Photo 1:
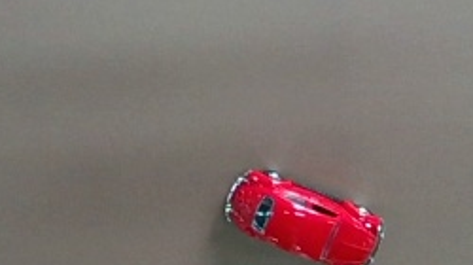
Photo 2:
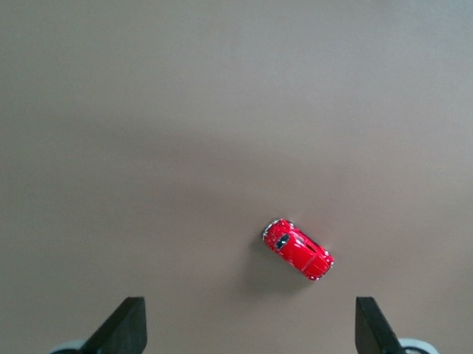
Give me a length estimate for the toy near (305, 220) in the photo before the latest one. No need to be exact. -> 0.11 m
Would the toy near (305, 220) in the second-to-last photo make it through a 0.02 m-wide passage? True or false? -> false
